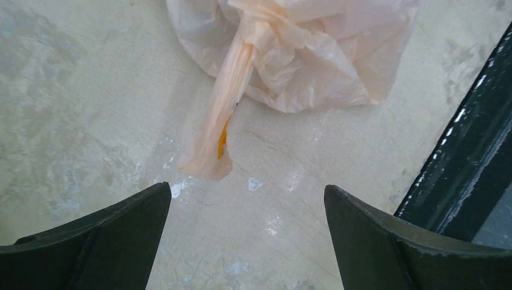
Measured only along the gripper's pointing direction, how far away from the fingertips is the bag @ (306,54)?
~109mm
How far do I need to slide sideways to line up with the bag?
right by 45mm
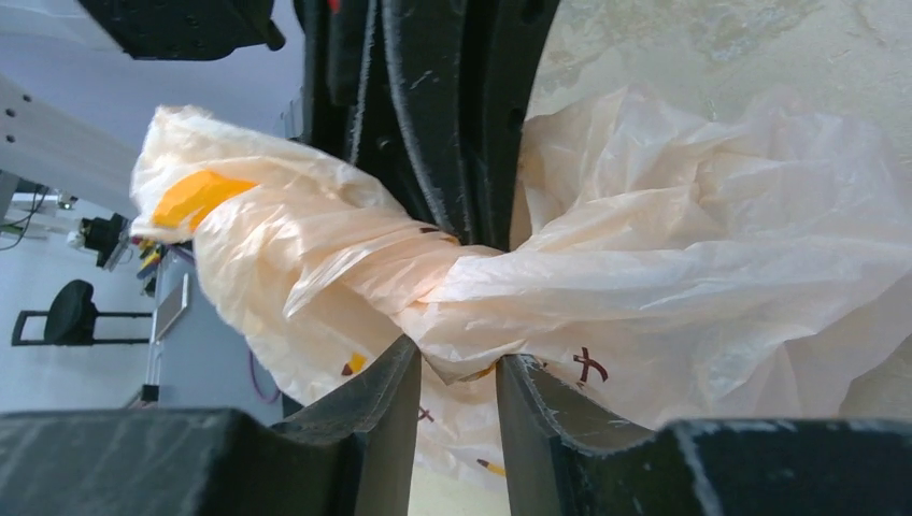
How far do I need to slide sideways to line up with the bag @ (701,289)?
right by 66mm
